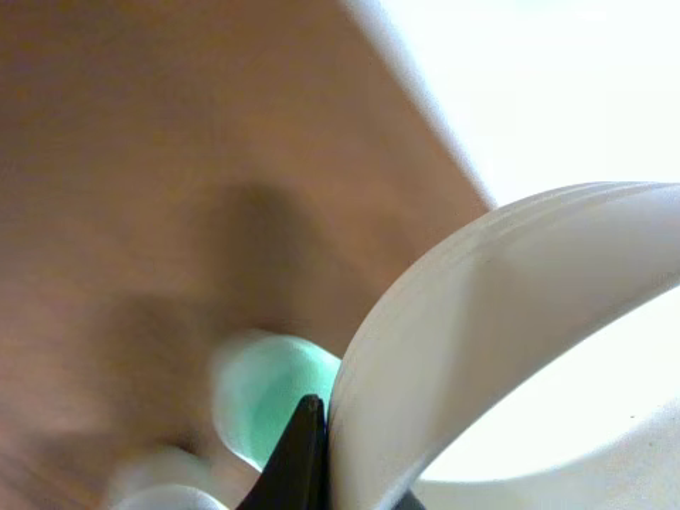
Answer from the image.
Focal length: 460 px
**camera distance: the spot at (x=636, y=31) less than the spot at (x=119, y=94)? Return JSON.**
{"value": false}

**camera distance: the spot at (x=108, y=64) less than the spot at (x=384, y=257)? Return JSON.**
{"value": true}

**At what distance from the camera does the spot at (x=296, y=276) appear? (in cm) Return JSON.**
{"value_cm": 36.0}

**Tell me the distance from the camera to the spot at (x=259, y=257). (in cm) Return JSON.**
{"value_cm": 34.7}

**need distance the spot at (x=296, y=276) to the spot at (x=119, y=94)
(in cm) Return JSON.**
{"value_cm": 17.7}

**Measure the spot at (x=384, y=257) to the spot at (x=259, y=257), straight line. (in cm) Return JSON.**
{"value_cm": 10.9}

**Where along the depth axis is the spot at (x=526, y=78), counting from the camera? (in cm) Return JSON.**
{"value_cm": 38.5}

**What distance is there between the spot at (x=636, y=31) and the spot at (x=108, y=64)? (in cm) Return JSON.**
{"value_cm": 42.9}

